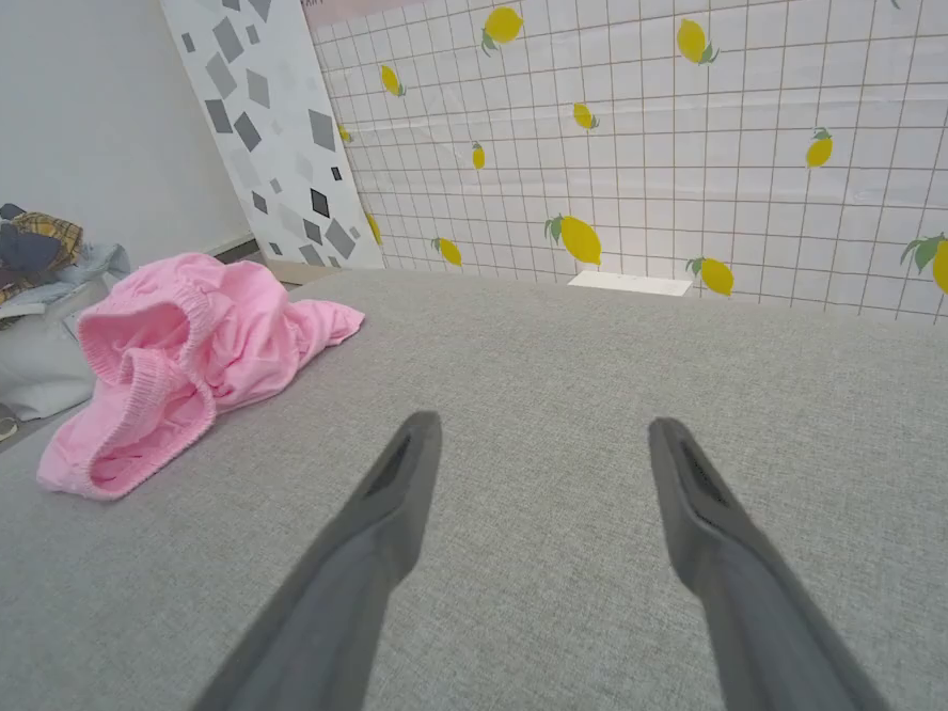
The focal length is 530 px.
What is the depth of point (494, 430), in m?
0.288
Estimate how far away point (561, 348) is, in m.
0.351
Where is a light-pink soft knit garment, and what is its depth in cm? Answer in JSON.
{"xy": [198, 337], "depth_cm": 31.3}
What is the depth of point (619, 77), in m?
0.793
